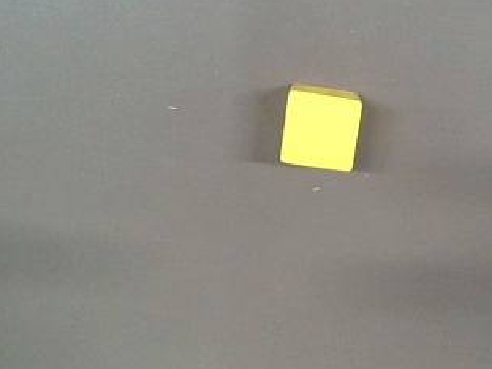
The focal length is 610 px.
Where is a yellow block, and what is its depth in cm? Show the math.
Pixel: (321, 114)
Edge pixels: (315, 166), (327, 89)
Span in the image = sqrt((327 - 315)^2 + (166 - 89)^2) = 78 px
True span ≈ 5.2 cm
Depth = focal length * true span / span in the image = 610 * 5.2 / 78 = 40.7 cm
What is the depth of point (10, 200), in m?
0.47
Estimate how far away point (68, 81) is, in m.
0.44
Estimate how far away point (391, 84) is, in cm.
44.9
